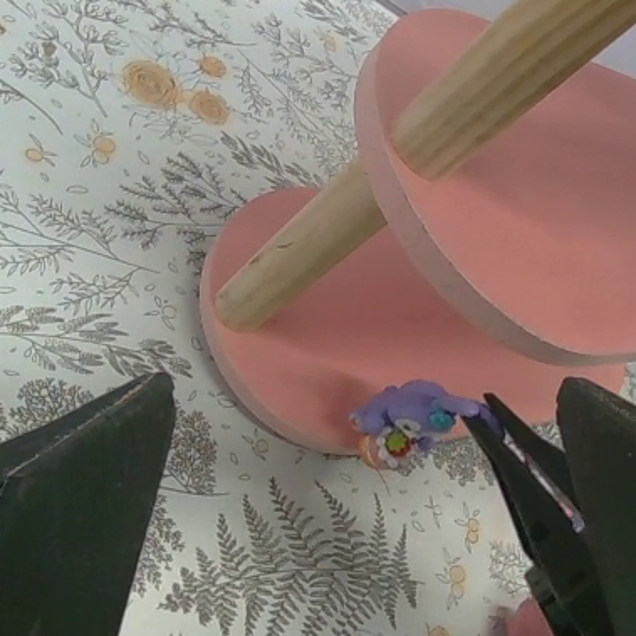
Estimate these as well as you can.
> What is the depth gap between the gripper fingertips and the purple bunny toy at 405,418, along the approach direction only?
About 0.092 m
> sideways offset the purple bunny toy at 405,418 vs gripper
Right 0.018 m
